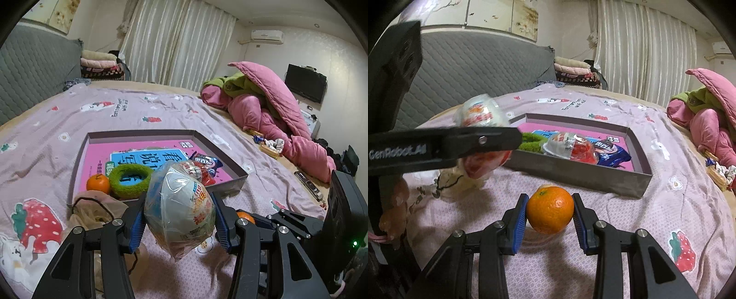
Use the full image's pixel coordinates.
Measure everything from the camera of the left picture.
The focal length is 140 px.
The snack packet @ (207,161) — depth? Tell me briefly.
Roughly 27.5 cm.

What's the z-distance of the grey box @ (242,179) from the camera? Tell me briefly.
24.7 cm from the camera.

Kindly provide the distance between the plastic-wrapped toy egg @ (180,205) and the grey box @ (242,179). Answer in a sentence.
It comes to 20.9 cm.

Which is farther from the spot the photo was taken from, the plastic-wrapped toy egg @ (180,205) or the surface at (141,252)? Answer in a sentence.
That's the surface at (141,252).

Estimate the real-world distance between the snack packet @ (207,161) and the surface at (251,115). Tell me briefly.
51.5 cm or so.

